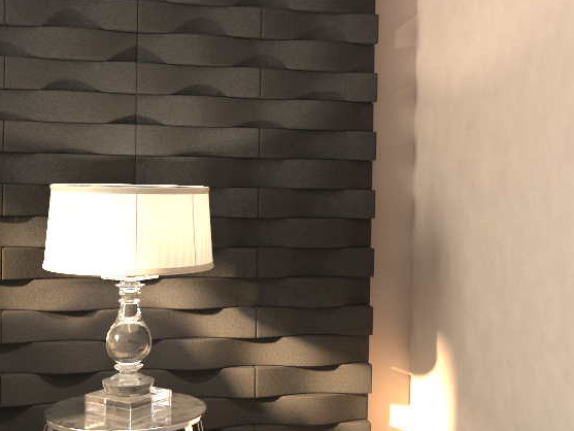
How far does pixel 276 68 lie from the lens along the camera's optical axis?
120 inches

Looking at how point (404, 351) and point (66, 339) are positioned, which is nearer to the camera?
point (66, 339)

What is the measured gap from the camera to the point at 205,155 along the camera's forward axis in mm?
3015

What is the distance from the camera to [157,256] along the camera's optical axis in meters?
2.38

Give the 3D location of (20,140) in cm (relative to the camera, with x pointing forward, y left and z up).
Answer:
(289, 83, 23)

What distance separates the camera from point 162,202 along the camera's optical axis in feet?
7.85

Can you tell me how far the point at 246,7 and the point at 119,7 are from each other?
41cm

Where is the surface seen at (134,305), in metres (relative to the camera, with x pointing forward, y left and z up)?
(2.57, 0.42, -0.25)

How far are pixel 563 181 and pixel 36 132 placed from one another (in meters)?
1.68

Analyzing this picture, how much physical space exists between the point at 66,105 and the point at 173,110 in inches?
13.1

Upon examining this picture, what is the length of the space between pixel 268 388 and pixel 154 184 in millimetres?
776

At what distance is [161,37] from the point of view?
2.96 meters

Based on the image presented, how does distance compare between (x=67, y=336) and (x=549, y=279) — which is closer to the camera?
(x=549, y=279)

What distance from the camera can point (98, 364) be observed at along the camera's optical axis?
2973 mm

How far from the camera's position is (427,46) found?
9.95 ft

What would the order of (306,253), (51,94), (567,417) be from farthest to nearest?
1. (306,253)
2. (51,94)
3. (567,417)

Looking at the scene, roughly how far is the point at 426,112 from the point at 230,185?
70cm

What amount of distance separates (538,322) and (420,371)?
3.26 ft

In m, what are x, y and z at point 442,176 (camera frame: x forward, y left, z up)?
(2.86, -0.50, 0.12)

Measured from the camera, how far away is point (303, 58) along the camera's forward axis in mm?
3020

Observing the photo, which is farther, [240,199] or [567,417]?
[240,199]

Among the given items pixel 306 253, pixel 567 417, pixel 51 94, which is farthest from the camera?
pixel 306 253

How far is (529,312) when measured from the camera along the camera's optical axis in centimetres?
219
